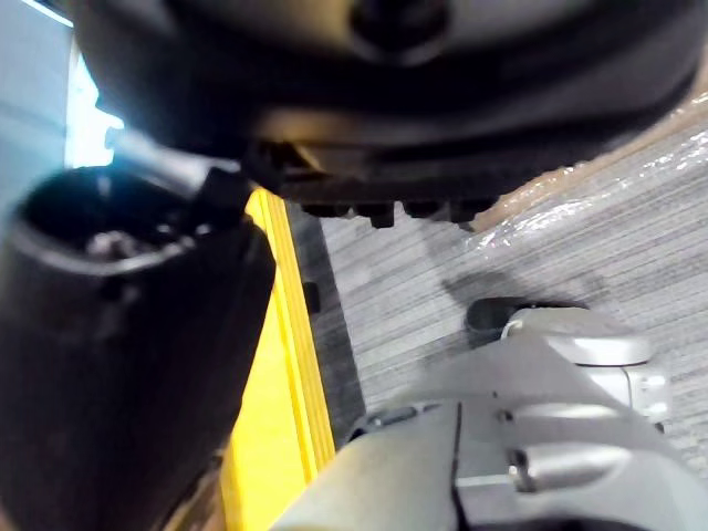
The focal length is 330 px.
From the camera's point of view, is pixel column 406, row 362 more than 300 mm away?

Yes

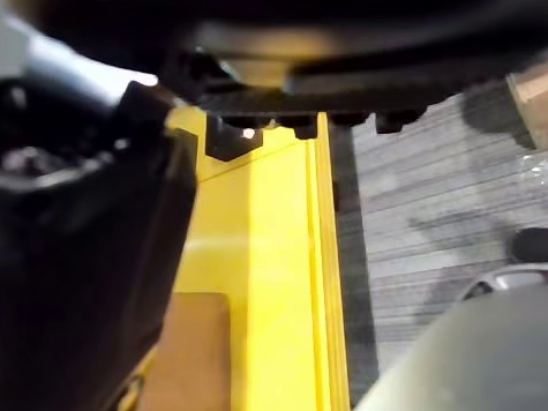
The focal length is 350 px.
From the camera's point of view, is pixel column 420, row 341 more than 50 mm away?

Yes

